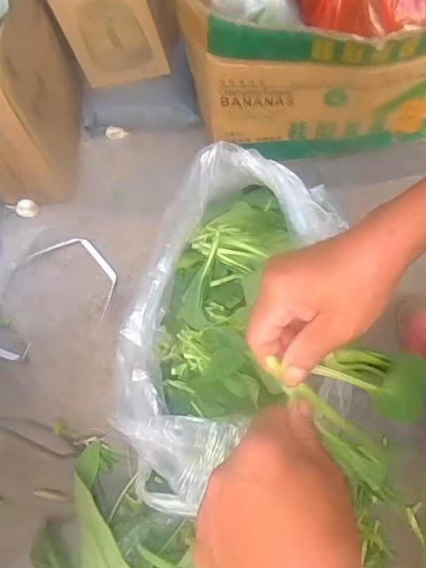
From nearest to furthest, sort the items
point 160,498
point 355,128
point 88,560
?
point 160,498 < point 88,560 < point 355,128

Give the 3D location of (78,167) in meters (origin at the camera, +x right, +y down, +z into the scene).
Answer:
(-0.206, -0.204, 0.832)

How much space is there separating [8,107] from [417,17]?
0.546 metres

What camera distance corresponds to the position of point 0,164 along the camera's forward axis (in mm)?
721

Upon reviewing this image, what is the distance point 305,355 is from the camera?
0.276 metres

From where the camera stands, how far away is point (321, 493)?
0.220 metres

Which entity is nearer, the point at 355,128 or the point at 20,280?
the point at 355,128

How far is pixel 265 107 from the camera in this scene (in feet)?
2.122

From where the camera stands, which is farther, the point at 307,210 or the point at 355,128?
the point at 355,128

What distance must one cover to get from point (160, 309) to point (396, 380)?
0.328 metres

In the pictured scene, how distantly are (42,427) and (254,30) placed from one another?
579 millimetres

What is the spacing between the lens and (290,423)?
26.2 centimetres

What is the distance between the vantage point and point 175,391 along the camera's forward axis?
23.02 inches

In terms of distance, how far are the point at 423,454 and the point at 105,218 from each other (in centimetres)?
58.3

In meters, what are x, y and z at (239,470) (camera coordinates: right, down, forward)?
(0.018, 0.087, 0.233)

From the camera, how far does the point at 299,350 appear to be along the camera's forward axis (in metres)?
0.278

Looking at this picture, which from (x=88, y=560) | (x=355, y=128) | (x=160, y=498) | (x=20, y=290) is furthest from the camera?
(x=20, y=290)

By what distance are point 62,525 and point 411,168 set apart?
74.8 centimetres

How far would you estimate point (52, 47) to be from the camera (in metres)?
0.776

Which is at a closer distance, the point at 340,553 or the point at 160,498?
the point at 340,553

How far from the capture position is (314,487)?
0.221 meters

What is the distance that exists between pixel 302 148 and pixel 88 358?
0.447 m

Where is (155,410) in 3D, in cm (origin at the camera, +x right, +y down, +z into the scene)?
(-4.6, 12.6, 52.0)
